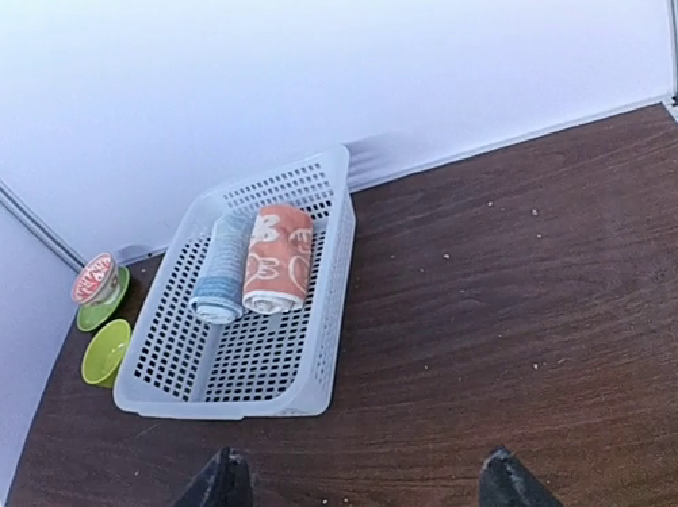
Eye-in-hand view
If the robot picked up the green bowl at (106,352), it would carry it to the salmon towel at (280,246) by moving it to the right in the frame.
Carrying the green bowl at (106,352) to the white perforated basket at (261,365) means a horizontal move to the right in the frame.
The answer for where the salmon towel at (280,246) is vertically in the image relative to the green bowl at (106,352) is up.
